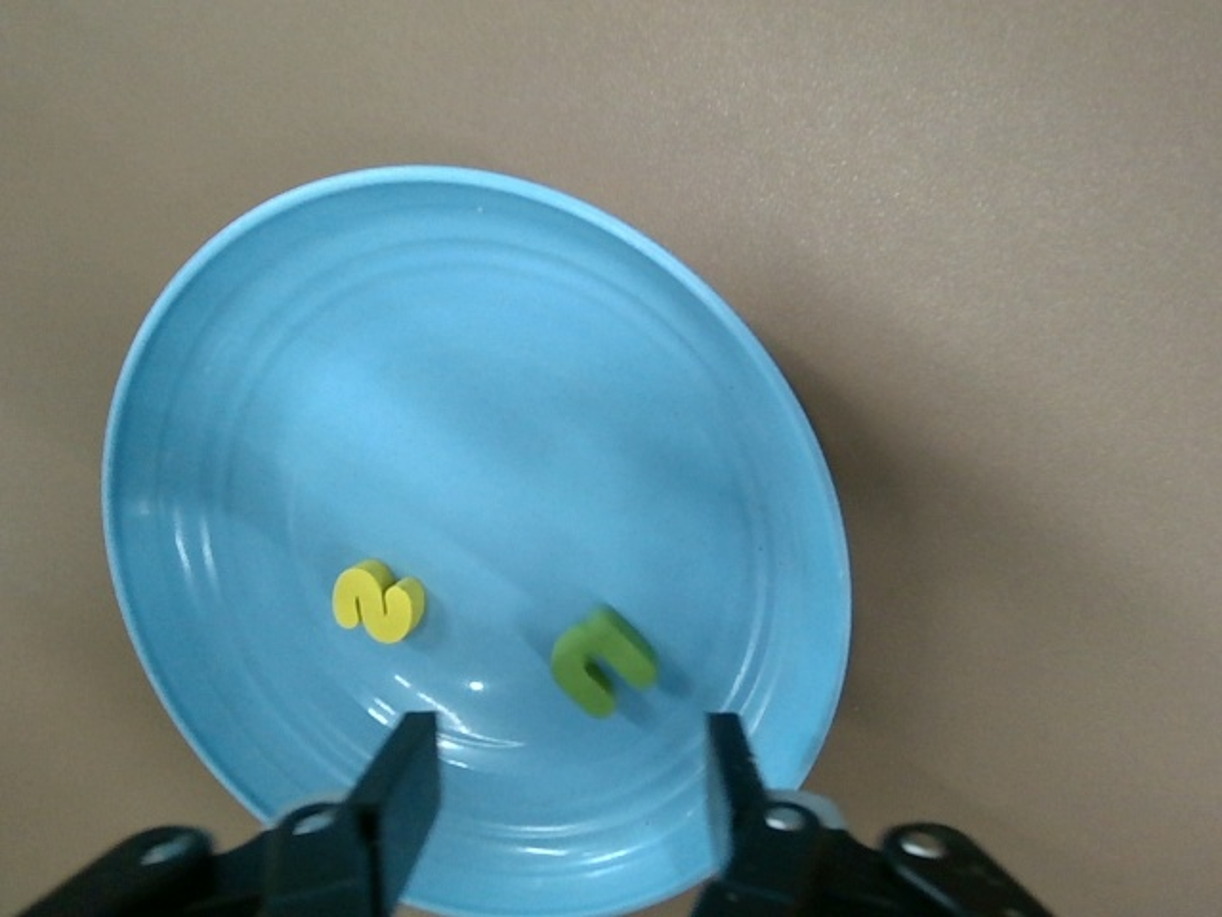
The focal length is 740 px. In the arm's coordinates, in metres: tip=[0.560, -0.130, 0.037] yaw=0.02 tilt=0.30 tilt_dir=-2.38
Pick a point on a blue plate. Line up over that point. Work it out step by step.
Blue plate: at (461, 344)
Spot straight below the gripper: (604, 668)
Gap right in the picture ≈ -0.036 m
Gap up in the picture ≈ 0.084 m
Picture right, in the arm's axes = (cos(yaw), sin(yaw)) = (cos(0.02), sin(0.02)) = (1.000, 0.020)
Picture up, in the arm's axes = (-sin(yaw), cos(yaw)) = (-0.020, 1.000)
Move = gap right × picture right + gap up × picture up = -0.036 × (1.000, 0.020) + 0.084 × (-0.020, 1.000) = (-0.038, 0.083) m
Goal = tip + move = (0.560, -0.130) + (-0.038, 0.083) = (0.522, -0.047) m
Length of the move = √((-0.038)² + 0.083²) = 0.091 m
Lined up before the move (within 0.02 m)? 0.091 ≥ 0.02, so no
